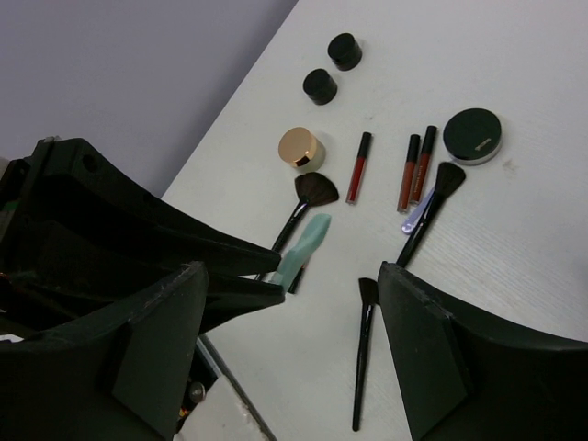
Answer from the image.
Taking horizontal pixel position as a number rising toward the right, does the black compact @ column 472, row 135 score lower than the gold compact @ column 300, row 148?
no

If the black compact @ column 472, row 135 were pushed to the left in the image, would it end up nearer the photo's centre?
yes

